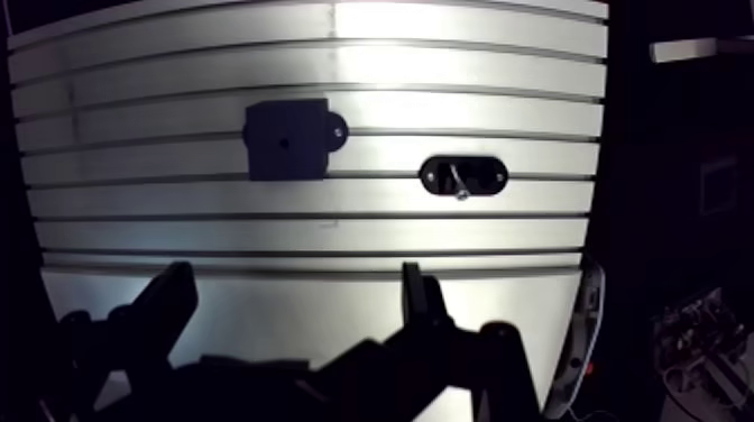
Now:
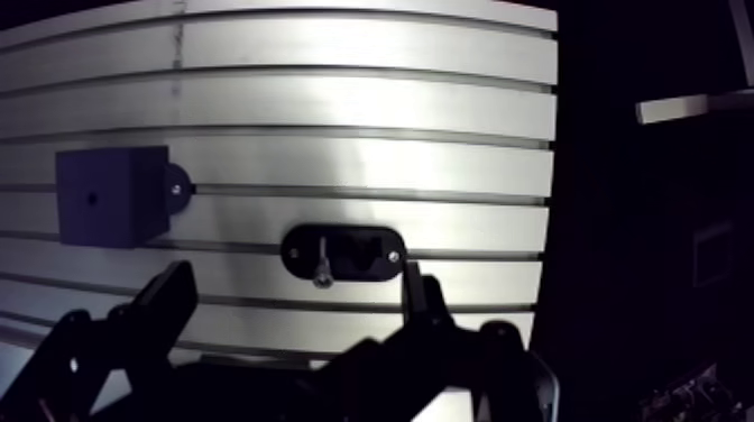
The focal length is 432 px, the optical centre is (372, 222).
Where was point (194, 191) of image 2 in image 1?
[348, 133]
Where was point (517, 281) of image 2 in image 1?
[577, 195]
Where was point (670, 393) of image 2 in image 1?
[679, 311]
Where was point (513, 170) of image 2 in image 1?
[575, 117]
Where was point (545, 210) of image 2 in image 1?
[597, 145]
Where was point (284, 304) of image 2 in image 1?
[415, 215]
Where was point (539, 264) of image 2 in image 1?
[592, 183]
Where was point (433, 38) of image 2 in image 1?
[523, 23]
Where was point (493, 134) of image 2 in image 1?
[562, 92]
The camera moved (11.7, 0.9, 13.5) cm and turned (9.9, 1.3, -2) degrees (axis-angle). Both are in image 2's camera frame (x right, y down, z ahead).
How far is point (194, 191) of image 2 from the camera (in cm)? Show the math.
In image 1: (348, 133)
Lens distortion: too large to triangulate
Depth ~ 35.2 cm
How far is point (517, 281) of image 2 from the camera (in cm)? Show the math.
In image 1: (577, 195)
Lens distortion: too large to triangulate
Depth ~ 37.1 cm
